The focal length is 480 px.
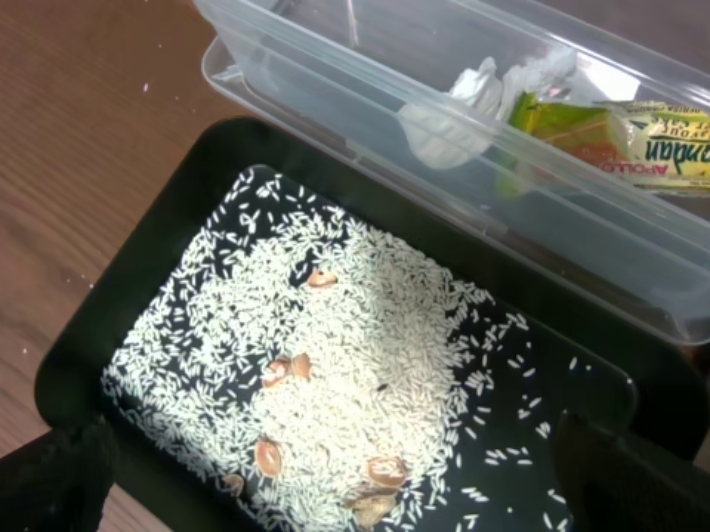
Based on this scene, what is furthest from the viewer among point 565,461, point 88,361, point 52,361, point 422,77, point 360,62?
point 422,77

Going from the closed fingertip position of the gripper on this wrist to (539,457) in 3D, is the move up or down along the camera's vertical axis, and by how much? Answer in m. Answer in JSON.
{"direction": "down", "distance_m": 0.060}

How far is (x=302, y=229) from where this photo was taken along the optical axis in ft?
0.91

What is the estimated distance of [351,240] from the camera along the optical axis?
0.899 feet

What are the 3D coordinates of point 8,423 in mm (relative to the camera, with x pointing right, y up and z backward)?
(-203, -92, -268)

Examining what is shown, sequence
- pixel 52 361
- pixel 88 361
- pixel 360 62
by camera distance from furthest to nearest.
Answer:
pixel 88 361 → pixel 52 361 → pixel 360 62

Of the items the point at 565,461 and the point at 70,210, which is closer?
the point at 565,461

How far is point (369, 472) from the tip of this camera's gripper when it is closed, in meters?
0.17

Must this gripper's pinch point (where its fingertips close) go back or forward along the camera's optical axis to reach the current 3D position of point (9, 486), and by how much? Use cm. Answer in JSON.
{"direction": "back", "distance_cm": 3.1}

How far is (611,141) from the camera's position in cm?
26.2

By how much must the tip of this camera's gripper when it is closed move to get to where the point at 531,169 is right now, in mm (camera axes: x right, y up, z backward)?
(75, 72, -96)

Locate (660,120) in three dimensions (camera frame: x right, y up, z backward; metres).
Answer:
(0.159, 0.076, -0.258)

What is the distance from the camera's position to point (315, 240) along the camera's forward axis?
27.6 cm

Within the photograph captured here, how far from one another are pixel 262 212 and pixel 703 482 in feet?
0.81

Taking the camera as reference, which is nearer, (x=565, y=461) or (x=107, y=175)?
(x=565, y=461)

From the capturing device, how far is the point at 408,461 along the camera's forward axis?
24.3cm

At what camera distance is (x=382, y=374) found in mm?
254

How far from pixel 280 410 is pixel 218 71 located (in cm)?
21.4

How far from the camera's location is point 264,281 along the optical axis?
0.27 m

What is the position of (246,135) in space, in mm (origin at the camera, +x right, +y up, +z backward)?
(-61, 73, -265)

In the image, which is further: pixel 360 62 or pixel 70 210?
pixel 70 210

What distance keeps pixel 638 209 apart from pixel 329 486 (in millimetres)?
188

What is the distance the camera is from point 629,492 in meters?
0.07

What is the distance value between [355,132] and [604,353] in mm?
172

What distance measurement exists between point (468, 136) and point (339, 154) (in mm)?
103

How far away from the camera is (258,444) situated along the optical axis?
251 millimetres

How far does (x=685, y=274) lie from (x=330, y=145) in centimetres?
18.6
